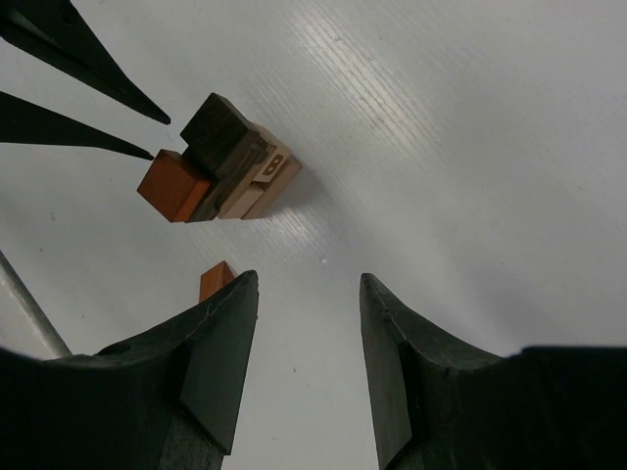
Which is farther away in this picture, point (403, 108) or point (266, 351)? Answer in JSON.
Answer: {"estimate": "point (266, 351)"}
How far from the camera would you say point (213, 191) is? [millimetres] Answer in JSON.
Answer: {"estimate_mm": 221}
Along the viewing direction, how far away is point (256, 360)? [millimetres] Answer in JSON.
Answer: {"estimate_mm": 337}
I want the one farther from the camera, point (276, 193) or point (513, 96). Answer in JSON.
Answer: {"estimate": "point (276, 193)"}
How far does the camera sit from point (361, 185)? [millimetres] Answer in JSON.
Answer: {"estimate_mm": 299}
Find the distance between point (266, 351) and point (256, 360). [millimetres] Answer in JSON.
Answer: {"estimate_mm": 15}
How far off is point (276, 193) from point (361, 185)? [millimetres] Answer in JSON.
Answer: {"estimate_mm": 68}
